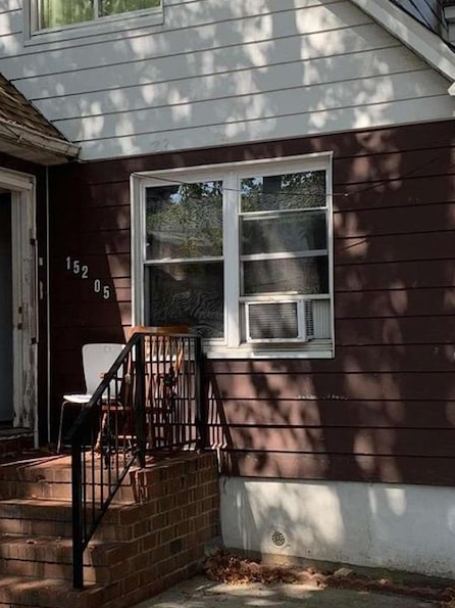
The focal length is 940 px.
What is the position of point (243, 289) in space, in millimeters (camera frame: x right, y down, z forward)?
(130, -122, 8157)

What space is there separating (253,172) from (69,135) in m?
1.87

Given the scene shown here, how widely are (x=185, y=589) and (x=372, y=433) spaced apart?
74.6 inches

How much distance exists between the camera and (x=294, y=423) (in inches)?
306

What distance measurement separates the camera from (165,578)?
704 centimetres

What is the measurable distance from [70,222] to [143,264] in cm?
85

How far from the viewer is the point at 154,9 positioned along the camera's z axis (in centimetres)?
858

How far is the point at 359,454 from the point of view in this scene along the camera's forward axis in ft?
24.7

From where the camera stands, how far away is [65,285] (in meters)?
8.72

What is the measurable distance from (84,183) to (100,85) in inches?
36.3

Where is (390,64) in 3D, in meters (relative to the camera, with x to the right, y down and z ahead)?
(1.28, -1.90, 7.64)

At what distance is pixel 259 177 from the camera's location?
8171mm

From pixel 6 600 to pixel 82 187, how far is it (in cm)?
402

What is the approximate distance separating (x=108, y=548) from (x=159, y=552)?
72 centimetres

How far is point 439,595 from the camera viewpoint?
6946 mm

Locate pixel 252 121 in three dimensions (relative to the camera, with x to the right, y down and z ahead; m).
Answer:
(0.21, -1.56, 8.11)

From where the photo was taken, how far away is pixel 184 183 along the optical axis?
843 cm

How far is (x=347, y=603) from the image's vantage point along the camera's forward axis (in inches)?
266
